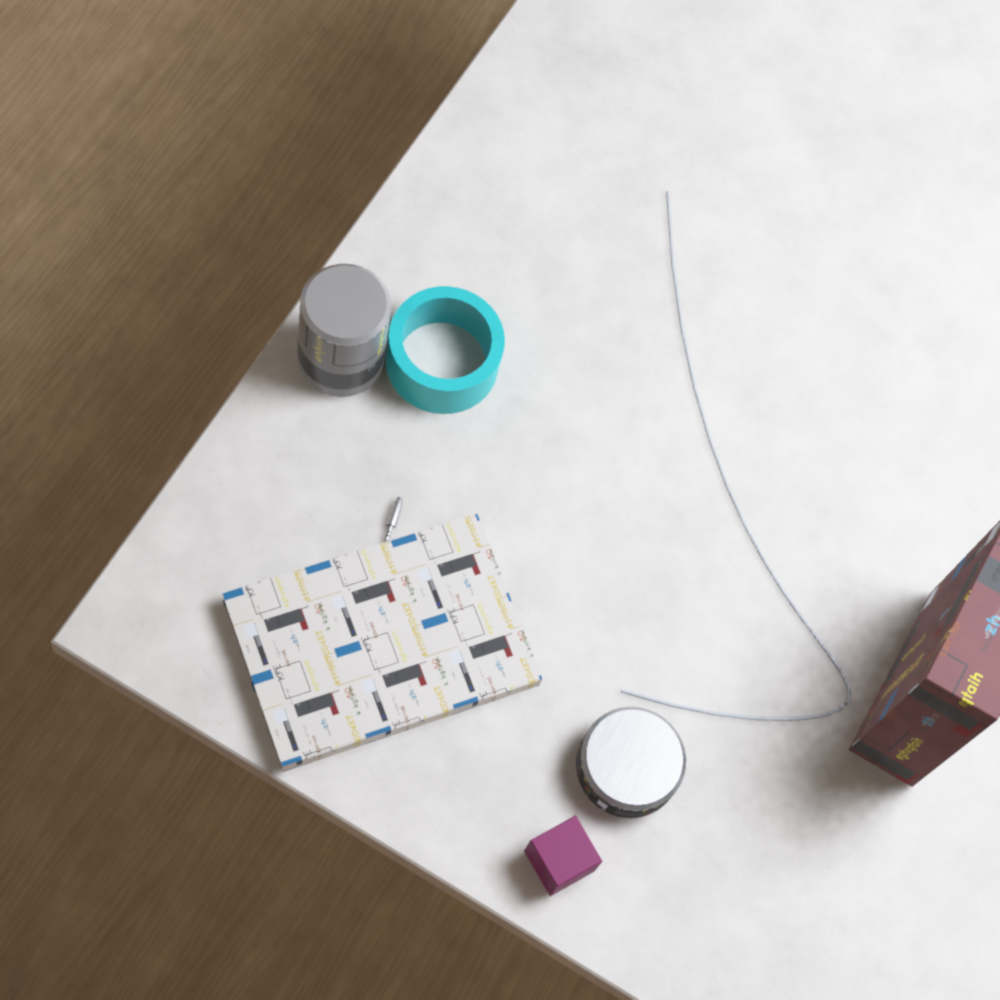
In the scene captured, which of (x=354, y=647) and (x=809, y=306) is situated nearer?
(x=354, y=647)

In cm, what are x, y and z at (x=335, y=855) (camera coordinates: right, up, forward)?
(-18.8, -40.5, 232.6)

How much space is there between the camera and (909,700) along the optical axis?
60.42 inches

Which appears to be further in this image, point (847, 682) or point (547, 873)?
point (847, 682)

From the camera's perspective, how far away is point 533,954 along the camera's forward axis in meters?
2.311

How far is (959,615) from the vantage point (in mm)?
1510

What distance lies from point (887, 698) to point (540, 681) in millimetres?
277

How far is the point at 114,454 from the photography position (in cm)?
247.5

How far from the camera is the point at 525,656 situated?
1.655 meters

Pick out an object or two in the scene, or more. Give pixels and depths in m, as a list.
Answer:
- can (343,329): 1.644 m

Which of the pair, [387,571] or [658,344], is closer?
[387,571]

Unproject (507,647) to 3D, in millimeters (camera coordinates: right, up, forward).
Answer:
(6, -120, 1656)

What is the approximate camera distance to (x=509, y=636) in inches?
65.35

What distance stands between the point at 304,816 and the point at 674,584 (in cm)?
78.3

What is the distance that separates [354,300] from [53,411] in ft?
3.070

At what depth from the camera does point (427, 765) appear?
5.355 feet

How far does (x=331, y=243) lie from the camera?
2615 mm

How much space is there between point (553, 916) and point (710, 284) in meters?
0.585
